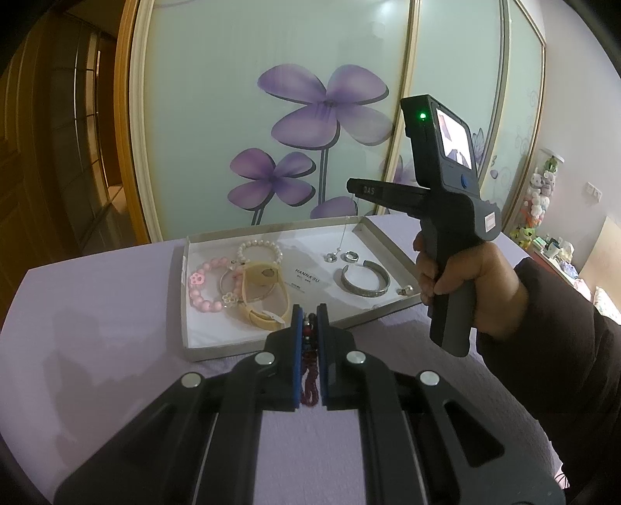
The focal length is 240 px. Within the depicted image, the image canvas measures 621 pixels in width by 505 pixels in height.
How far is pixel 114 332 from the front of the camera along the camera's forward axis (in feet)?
0.635

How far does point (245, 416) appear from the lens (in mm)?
48

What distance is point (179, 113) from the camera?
1.535ft

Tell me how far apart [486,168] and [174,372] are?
1.620 metres

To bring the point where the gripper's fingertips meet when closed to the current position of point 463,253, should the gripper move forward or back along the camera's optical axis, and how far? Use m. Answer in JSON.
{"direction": "forward", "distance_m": 0.021}

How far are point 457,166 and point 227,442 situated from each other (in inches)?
8.14

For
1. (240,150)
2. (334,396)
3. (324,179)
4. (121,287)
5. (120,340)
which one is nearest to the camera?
(334,396)

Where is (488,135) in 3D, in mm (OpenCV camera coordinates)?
(1046, -686, 967)

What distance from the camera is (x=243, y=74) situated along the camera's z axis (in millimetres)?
469

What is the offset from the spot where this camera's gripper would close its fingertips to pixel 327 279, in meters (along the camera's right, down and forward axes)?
(0.024, -0.001, 0.181)

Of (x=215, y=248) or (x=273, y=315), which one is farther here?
(x=215, y=248)

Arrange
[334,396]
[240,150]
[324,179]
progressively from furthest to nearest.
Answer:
1. [324,179]
2. [240,150]
3. [334,396]

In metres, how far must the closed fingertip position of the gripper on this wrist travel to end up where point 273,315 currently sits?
0.106

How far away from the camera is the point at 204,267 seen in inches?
11.38

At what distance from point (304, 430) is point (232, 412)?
15.3 cm

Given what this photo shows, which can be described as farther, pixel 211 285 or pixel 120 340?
pixel 211 285

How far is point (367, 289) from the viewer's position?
11.41 inches

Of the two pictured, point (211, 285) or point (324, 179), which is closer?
point (211, 285)

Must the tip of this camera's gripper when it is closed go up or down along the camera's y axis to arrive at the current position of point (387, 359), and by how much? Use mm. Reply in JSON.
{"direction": "down", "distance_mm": 74}

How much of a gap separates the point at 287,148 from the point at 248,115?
153 mm

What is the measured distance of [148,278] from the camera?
27.0cm

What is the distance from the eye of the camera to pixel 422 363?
0.216 metres

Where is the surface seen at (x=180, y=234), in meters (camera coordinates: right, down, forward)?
(-0.409, -0.062, 0.676)

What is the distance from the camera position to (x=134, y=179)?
49.4 centimetres

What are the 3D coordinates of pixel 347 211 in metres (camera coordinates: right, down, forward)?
(0.144, -0.159, 0.881)

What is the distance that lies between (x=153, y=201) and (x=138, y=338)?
0.521 m

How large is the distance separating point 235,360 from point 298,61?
0.688 metres
